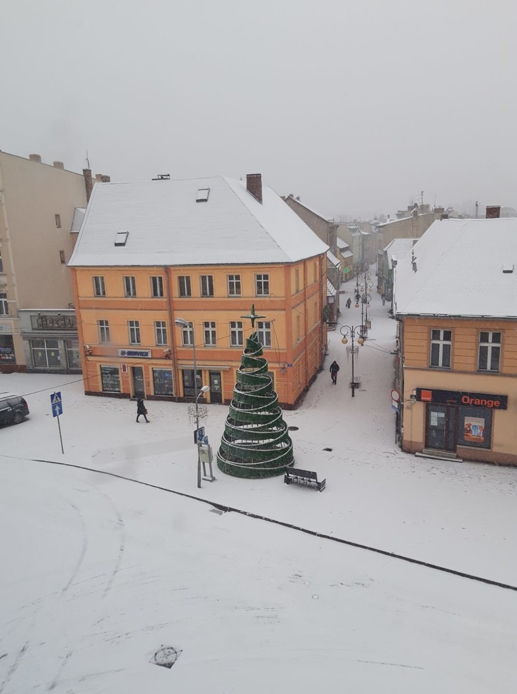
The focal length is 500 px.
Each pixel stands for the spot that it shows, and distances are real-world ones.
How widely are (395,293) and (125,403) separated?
15023mm

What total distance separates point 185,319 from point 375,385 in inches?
443

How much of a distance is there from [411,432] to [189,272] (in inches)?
522

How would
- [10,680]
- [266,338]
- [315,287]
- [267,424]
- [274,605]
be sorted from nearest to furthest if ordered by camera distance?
[10,680] → [274,605] → [267,424] → [266,338] → [315,287]

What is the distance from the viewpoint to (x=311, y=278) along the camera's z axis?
30219 millimetres

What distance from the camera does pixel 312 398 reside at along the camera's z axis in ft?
87.9

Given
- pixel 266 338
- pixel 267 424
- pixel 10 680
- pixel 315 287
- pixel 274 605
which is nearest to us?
pixel 10 680

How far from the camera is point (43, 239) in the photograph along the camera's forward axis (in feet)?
113

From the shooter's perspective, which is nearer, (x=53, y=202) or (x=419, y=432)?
(x=419, y=432)

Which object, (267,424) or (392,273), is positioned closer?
(267,424)

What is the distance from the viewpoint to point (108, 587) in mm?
11758

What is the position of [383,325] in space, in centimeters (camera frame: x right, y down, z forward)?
(1143, -198, 4588)

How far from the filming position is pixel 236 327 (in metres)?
25.4

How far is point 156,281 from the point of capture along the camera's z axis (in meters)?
26.1

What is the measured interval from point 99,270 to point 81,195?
589 inches

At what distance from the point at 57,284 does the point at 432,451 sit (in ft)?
92.8

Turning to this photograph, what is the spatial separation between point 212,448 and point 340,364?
598 inches

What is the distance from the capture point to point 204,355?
85.1 ft

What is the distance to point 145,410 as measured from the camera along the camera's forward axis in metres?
23.2

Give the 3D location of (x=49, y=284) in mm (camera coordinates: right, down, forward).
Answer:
(-14727, -4382, 35250)

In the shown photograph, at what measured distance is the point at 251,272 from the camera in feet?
80.2

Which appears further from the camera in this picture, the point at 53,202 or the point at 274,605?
the point at 53,202

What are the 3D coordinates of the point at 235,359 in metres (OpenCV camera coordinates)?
(-1.16, 0.63, 25.41)
